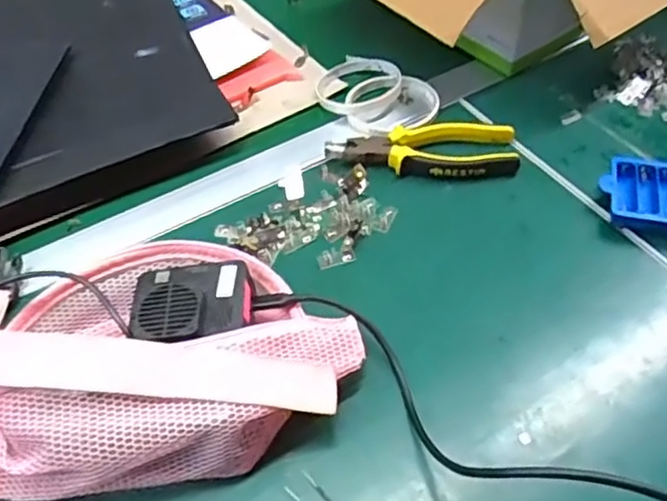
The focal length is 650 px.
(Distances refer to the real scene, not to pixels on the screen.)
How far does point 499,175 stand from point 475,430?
0.745 ft

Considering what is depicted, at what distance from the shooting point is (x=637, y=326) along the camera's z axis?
0.462 metres

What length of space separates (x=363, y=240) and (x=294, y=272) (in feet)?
0.201

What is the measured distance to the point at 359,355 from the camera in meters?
0.421

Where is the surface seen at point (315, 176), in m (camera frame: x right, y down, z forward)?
(-0.016, -0.063, 0.550)

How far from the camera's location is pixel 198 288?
419 mm

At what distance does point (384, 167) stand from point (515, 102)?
0.154 m

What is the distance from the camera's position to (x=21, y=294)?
0.486 meters

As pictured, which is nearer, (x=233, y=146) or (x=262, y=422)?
(x=262, y=422)

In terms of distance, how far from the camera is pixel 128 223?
540 millimetres

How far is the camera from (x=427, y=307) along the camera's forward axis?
1.587 feet

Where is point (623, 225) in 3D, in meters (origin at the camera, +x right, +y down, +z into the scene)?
(0.226, -0.019, 0.506)

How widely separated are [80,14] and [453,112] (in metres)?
0.386

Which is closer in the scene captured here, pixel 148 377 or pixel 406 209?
pixel 148 377

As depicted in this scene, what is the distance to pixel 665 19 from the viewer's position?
649 millimetres

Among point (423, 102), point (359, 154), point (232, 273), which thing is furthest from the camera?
point (423, 102)

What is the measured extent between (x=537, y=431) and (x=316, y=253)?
20.6 cm

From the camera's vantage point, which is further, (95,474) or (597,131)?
(597,131)

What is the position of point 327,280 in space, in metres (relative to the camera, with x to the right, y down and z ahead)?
(-0.004, 0.023, 0.493)

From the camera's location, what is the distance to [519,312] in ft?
1.572

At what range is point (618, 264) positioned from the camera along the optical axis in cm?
50.0

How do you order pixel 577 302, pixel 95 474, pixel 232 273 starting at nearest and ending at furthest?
pixel 95 474 < pixel 232 273 < pixel 577 302

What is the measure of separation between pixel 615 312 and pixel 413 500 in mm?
209
